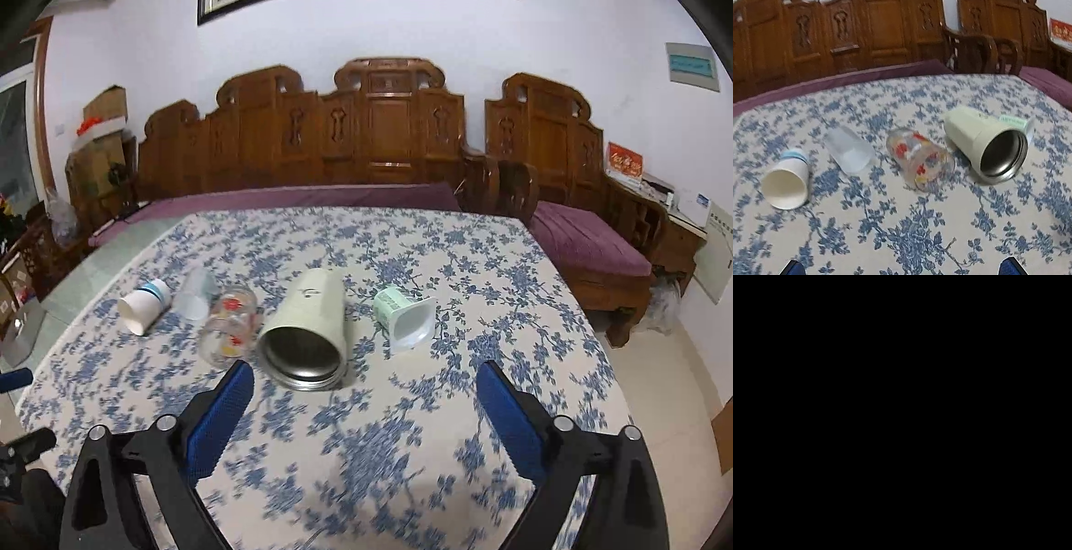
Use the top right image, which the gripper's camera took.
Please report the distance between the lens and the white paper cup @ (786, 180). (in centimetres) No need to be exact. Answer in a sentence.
Its depth is about 30cm.
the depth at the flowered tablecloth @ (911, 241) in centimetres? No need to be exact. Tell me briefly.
Approximately 26cm.
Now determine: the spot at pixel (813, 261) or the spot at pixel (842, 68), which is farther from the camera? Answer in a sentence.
My answer is the spot at pixel (842, 68).
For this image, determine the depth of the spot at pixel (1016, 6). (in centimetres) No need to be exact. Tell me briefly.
134cm or so.
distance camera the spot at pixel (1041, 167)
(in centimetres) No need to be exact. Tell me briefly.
About 37cm.
